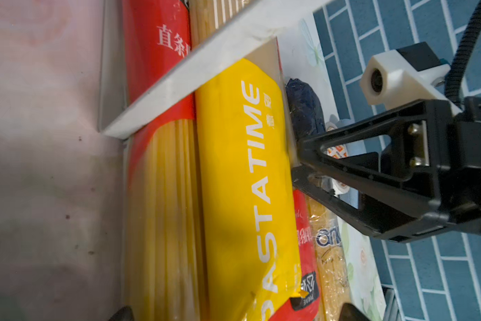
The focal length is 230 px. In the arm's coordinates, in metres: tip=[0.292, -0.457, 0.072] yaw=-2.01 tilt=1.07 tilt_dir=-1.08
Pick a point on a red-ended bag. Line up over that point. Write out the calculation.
Red-ended bag: at (296, 313)
Where the gripper would land: (221, 304)
Gap right in the picture ≈ 0.089 m
Gap up in the picture ≈ -0.019 m
Picture right, in the arm's axes = (cos(yaw), sin(yaw)) = (cos(-2.01), sin(-2.01)) = (-0.425, -0.905)
Picture up, in the arm's axes = (-sin(yaw), cos(yaw)) = (0.905, -0.425)
Move = gap right × picture right + gap up × picture up = 0.089 × (-0.425, -0.905) + (-0.019) × (0.905, -0.425) = (-0.055, -0.072) m
Goal = tip + move = (0.292, -0.457) + (-0.055, -0.072) = (0.237, -0.529) m
Distance to move = √((-0.055)² + (-0.072)²) = 0.091 m
Lined up before the move (within 0.02 m)? 0.091 ≥ 0.02, so no
